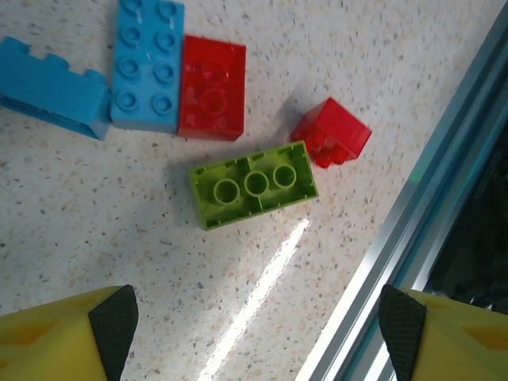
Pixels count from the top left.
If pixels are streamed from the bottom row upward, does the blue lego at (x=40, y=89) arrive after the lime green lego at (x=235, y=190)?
Yes

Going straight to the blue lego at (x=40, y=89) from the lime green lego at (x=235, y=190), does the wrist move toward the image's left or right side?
Left

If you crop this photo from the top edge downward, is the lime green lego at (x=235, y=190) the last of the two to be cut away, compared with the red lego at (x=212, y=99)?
Yes

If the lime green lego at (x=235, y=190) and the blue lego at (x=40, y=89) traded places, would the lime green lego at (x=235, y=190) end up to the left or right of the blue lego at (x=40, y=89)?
Left

